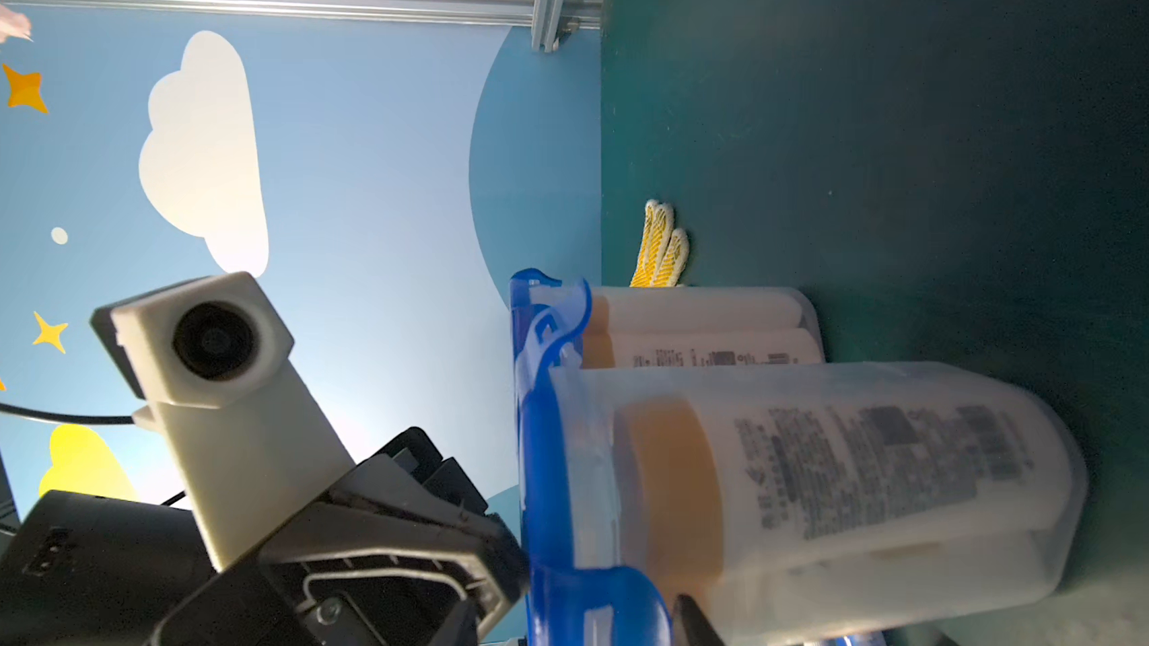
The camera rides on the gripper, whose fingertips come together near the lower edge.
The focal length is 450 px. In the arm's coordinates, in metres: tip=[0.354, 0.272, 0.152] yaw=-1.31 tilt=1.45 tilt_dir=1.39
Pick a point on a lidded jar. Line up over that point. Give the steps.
Lidded jar: pixel (1047, 554)
Where the gripper would land: (1116, 592)
Gap right in the image ≈ -0.009 m
Gap up in the image ≈ 0.005 m
Image right, in the arm's axes = (cos(yaw), sin(yaw)) = (cos(-1.31), sin(-1.31)) = (0.258, -0.966)
Image up, in the arm's axes = (-sin(yaw), cos(yaw)) = (0.966, 0.258)
Move = gap right × image right + gap up × image up = -0.009 × (0.258, -0.966) + 0.005 × (0.966, 0.258) = (0.003, 0.010) m
New position = tip + move = (0.354, 0.272) + (0.003, 0.010) = (0.357, 0.282) m
Length of the move = √(0.003² + 0.010²) = 0.010 m
Lined up before the move (within 0.02 m)? 0.010 < 0.02, so yes
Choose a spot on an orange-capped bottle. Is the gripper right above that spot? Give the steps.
Orange-capped bottle: pixel (860, 476)
Where the gripper would land: (1116, 592)
Gap right in the image ≈ -0.009 m
Gap up in the image ≈ 0.027 m
Image right, in the arm's axes = (cos(yaw), sin(yaw)) = (cos(-1.31), sin(-1.31)) = (0.258, -0.966)
Image up, in the arm's axes = (-sin(yaw), cos(yaw)) = (0.966, 0.258)
Move = gap right × image right + gap up × image up = -0.009 × (0.258, -0.966) + 0.027 × (0.966, 0.258) = (0.024, 0.016) m
New position = tip + move = (0.354, 0.272) + (0.024, 0.016) = (0.378, 0.288) m
Length of the move = √(0.024² + 0.016²) = 0.029 m
Lined up (within 0.02 m)? 0.029 ≥ 0.02, so no
